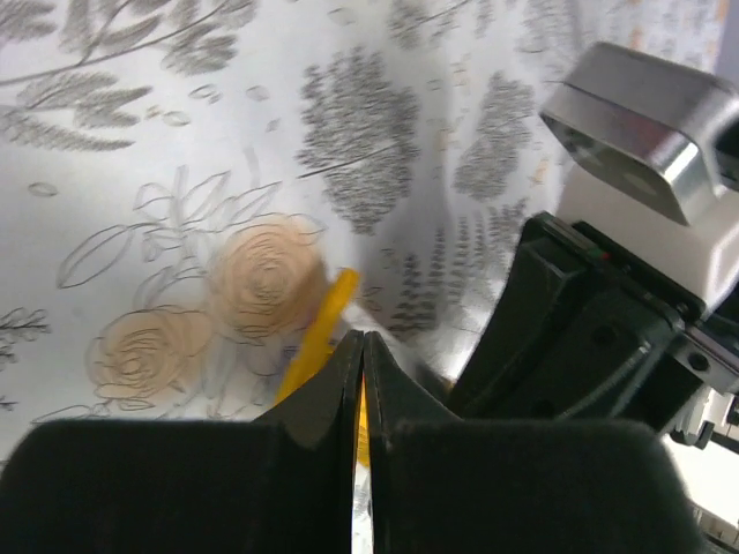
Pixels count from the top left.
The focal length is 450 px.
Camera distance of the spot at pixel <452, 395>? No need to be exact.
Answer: Approx. 17 centimetres.
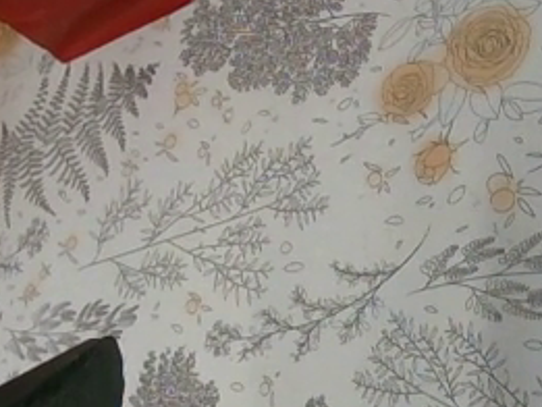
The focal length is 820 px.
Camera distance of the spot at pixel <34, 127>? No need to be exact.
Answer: Approx. 54 centimetres.
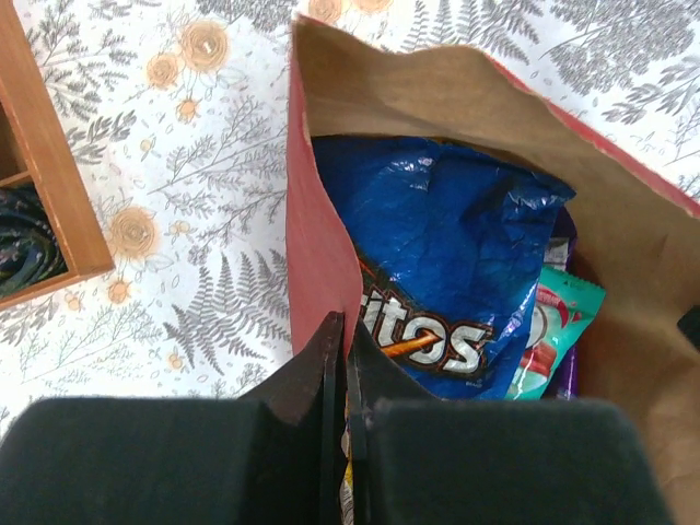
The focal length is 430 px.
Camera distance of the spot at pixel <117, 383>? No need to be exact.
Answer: Approx. 39 centimetres.
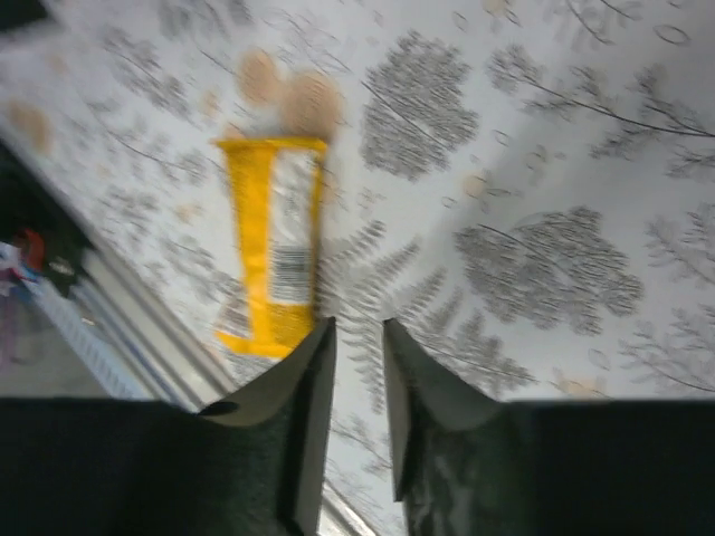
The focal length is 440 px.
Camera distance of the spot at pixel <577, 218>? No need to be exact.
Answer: Approx. 17 centimetres.
